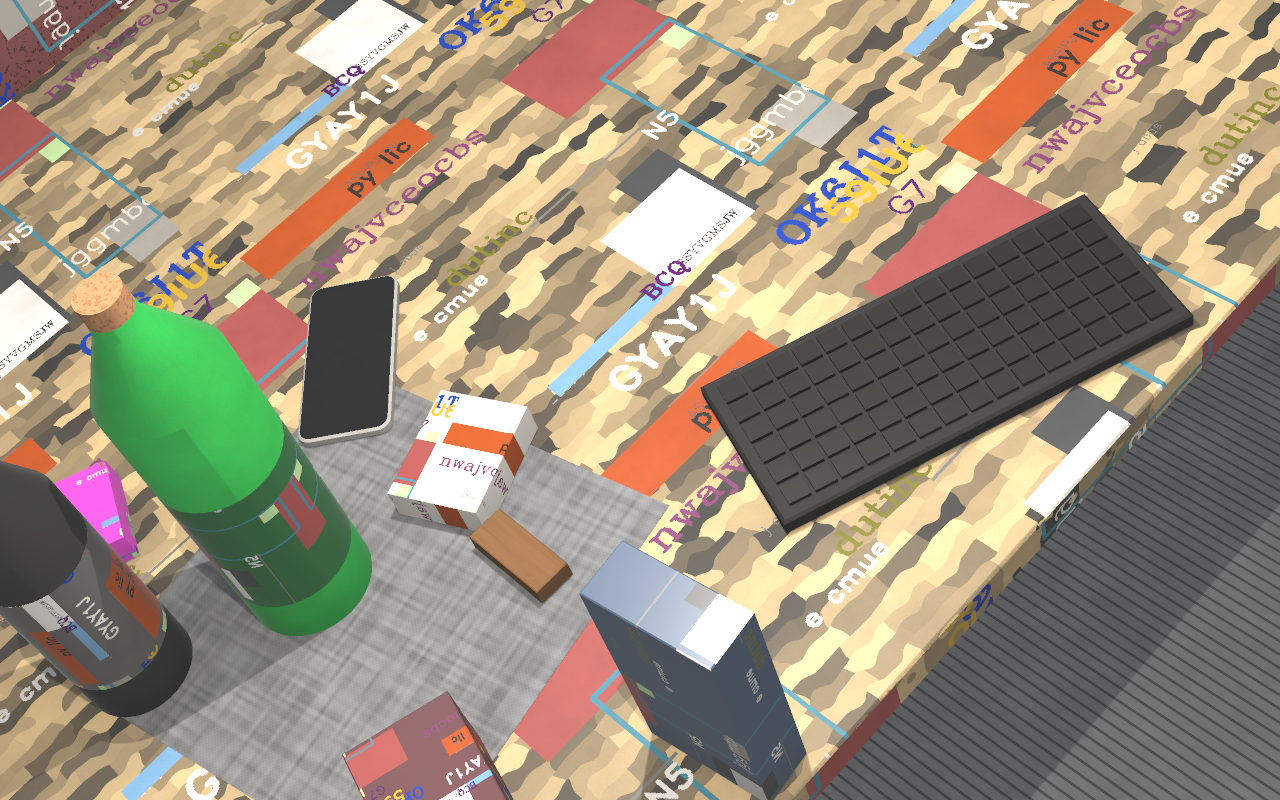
(1) I'm wondering how far the surface at <353, 563> is from the keyboard at <942, 360>. A rough figure will do.
Solution: 0.41 meters.
(2) Depth-wise, which is further back, the box at <696, 669> or the phone at <350, 361>?
Solution: The phone.
(3) Give me the depth of the keyboard at <942, 360>. A rough figure will do.
Solution: 1.18 meters.
(4) If I drew a straight line from the phone at <350, 361> to the box at <696, 669>, how long would it be? A rough figure will do.
Solution: 0.49 meters.
(5) Based on this photo, what's the distance between the surface at <112, 593> and the surface at <319, 433>? A rough figure will do.
Solution: 0.22 meters.
(6) Which is further off, the surface at <319, 433> or the surface at <54, 610>?
Solution: The surface at <319, 433>.
(7) Tell me the distance from the viewpoint to the surface at <112, 593>. A rough figure will do.
Solution: 1.11 meters.
